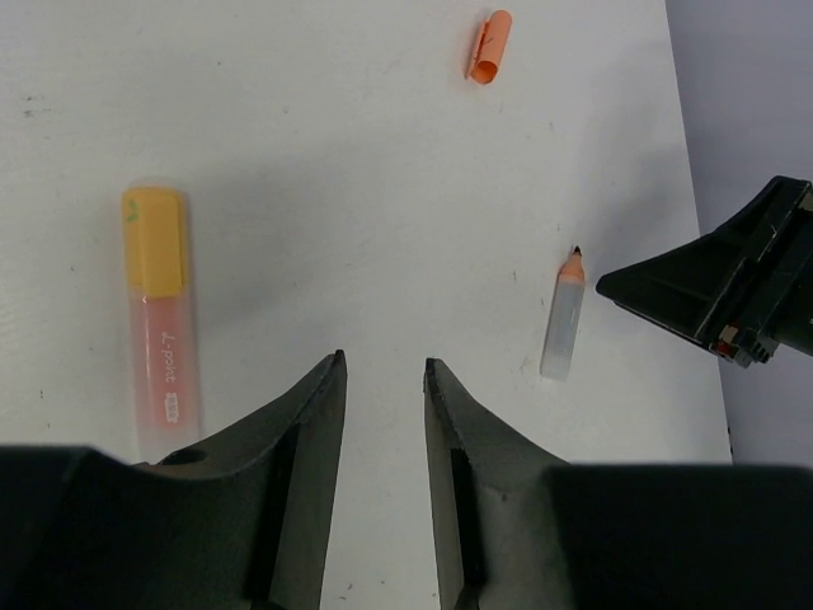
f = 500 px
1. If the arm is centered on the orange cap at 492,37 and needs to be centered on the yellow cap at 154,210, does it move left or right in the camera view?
Left.
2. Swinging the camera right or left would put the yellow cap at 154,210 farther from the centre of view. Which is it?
Right.
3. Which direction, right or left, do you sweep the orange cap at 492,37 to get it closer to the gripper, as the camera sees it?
Left.
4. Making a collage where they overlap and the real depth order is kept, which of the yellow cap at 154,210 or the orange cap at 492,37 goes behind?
The orange cap.
